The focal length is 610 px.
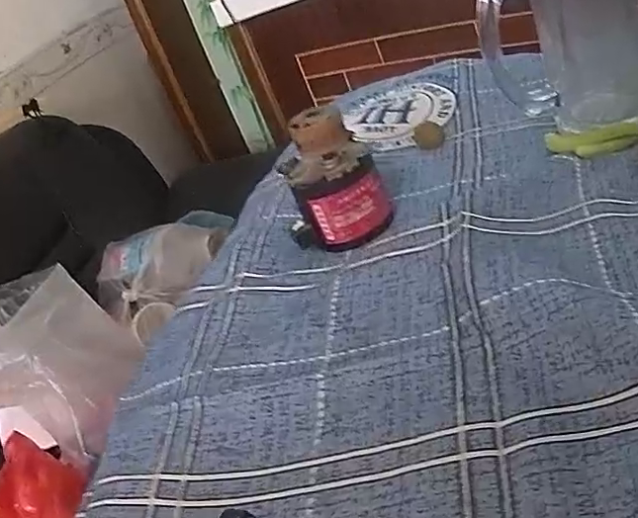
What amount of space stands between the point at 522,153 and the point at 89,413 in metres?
0.540

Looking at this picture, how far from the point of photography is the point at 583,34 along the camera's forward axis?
36.1 cm

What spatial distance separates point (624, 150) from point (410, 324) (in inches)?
7.74

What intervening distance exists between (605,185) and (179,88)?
1227 millimetres

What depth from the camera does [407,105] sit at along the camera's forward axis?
0.541 m

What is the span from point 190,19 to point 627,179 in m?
1.280

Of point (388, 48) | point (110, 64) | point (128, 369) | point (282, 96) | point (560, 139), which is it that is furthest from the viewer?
point (110, 64)

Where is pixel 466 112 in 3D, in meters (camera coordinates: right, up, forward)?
(0.121, 0.128, 0.505)

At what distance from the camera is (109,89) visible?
4.882 feet

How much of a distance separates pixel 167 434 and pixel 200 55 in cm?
127.9

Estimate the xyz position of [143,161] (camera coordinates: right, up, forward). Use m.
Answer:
(-0.393, 0.218, 1.305)

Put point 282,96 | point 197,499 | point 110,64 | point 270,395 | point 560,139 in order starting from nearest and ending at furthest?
point 197,499
point 270,395
point 560,139
point 282,96
point 110,64

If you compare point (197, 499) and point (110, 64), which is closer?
point (197, 499)

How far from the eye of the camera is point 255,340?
349 millimetres

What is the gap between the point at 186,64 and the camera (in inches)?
55.47

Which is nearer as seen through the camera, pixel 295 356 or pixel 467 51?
pixel 295 356

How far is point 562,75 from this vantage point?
1.273 feet

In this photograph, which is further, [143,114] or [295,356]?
[143,114]

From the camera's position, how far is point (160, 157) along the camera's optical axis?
5.188 feet

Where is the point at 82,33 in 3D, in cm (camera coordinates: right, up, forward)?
(-63.8, 58.4, 142.7)

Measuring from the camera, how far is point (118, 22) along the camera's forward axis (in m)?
1.516

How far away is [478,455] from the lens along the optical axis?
0.226 meters

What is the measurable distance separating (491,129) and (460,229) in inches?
5.69
